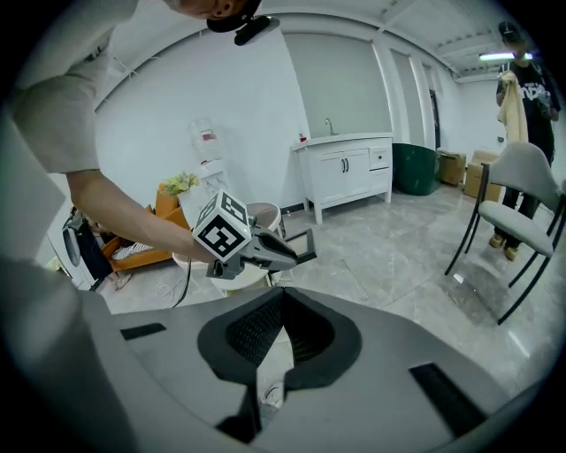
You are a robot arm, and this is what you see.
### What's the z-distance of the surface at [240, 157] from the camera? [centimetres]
138.7 centimetres

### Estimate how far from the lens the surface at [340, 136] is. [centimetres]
97.9 centimetres

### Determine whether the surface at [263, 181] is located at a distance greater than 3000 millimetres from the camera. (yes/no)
No

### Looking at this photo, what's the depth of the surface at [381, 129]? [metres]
1.501 metres

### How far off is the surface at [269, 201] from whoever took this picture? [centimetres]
164.6 centimetres

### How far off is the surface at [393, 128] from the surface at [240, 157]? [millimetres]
2353 millimetres

